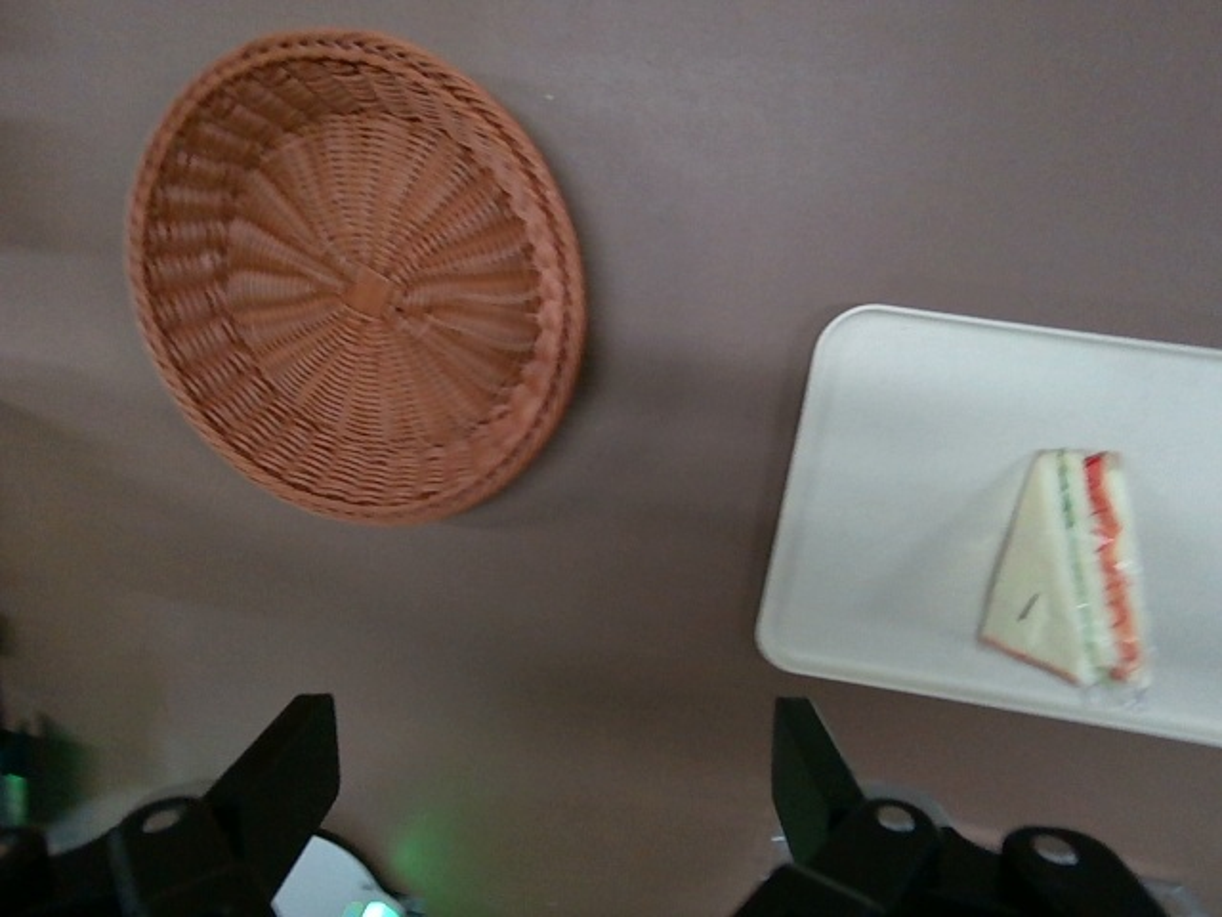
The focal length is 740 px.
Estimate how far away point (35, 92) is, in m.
0.491
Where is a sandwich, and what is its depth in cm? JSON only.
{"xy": [1074, 568], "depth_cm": 43.7}
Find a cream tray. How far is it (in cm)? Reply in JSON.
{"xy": [896, 499], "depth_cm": 49.6}
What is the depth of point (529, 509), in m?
0.537
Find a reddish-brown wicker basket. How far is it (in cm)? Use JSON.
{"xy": [352, 268], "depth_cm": 48.4}
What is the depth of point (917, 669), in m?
0.534
